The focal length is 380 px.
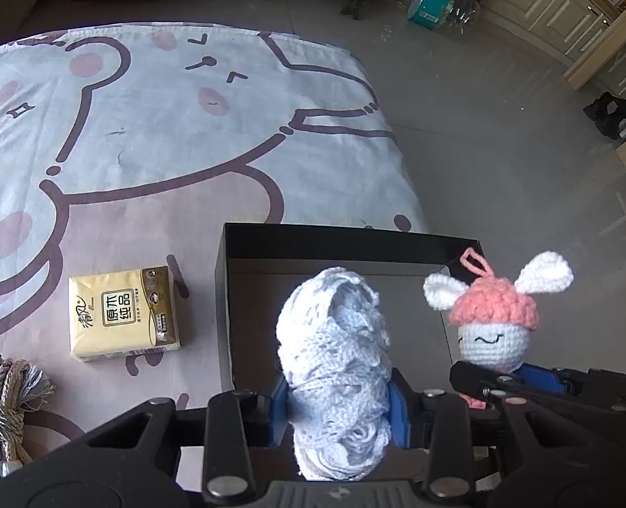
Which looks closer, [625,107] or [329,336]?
[329,336]

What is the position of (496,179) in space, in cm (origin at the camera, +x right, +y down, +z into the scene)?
(40.4, -17.4, 76.0)

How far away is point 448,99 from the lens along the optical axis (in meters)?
0.858

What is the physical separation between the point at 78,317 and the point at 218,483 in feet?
0.664

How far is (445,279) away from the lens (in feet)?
0.712

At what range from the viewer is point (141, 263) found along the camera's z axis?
26.3 centimetres

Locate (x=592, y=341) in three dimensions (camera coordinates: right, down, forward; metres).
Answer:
(0.608, 0.179, 0.640)

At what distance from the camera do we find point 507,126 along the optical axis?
0.908 metres

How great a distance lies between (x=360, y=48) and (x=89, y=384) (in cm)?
92.3

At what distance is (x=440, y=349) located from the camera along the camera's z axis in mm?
306

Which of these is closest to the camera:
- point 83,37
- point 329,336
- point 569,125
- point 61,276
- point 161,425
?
point 161,425

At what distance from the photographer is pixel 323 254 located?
0.270 meters

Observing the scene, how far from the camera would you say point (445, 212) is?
65.1 centimetres

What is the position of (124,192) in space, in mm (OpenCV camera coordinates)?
(-158, -54, 286)

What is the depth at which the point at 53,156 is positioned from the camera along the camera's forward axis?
0.281 metres

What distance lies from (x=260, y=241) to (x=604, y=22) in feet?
7.546

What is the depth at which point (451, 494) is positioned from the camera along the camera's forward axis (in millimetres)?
52

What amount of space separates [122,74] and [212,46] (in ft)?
0.381

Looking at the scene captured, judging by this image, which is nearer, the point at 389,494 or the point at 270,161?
the point at 389,494

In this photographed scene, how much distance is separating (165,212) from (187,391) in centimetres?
14.2

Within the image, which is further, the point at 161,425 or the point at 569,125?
the point at 569,125

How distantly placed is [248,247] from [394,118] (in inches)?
23.91

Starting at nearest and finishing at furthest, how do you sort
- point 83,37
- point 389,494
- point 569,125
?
point 389,494, point 83,37, point 569,125
